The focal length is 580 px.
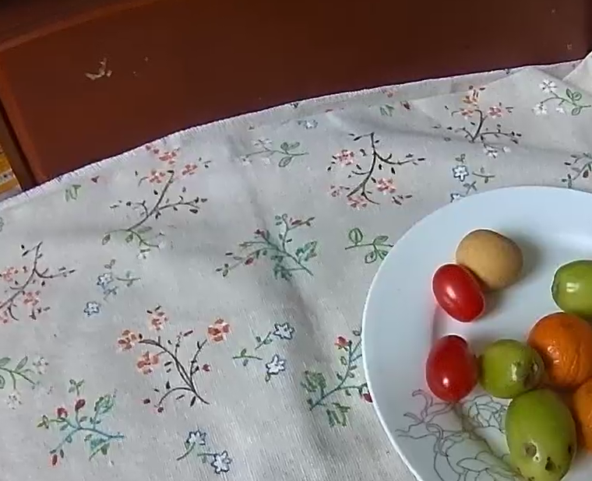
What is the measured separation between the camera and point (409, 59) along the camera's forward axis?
373mm

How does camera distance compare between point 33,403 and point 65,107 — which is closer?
point 33,403

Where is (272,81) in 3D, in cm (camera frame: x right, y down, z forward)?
(-1.5, -10.2, 35.9)

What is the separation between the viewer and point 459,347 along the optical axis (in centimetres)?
22.0

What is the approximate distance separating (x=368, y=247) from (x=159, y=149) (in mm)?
152

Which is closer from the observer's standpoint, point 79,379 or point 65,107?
point 79,379

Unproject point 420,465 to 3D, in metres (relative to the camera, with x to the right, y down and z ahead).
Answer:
(0.045, 0.081, 0.197)

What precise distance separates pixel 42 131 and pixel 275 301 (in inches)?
7.34

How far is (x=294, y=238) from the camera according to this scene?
1.002ft

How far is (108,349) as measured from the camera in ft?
0.874

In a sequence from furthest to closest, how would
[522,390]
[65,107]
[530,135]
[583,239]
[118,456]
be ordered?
[530,135], [65,107], [583,239], [118,456], [522,390]

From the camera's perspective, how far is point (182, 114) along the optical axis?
0.356 meters

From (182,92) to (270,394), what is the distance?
0.655 feet

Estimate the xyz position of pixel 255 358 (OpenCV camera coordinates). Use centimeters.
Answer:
(-1.8, 5.2, 25.2)

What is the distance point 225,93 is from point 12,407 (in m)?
0.219

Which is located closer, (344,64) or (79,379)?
(79,379)

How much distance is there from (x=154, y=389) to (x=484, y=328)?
0.496 ft

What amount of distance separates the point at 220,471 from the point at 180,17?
24.2 centimetres

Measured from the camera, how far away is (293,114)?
36.7cm

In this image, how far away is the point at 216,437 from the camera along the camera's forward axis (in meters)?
0.228

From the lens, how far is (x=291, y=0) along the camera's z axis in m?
0.323

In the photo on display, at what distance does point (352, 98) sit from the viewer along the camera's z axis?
375 mm

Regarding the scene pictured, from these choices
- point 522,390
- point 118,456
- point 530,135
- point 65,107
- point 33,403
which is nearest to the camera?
point 522,390
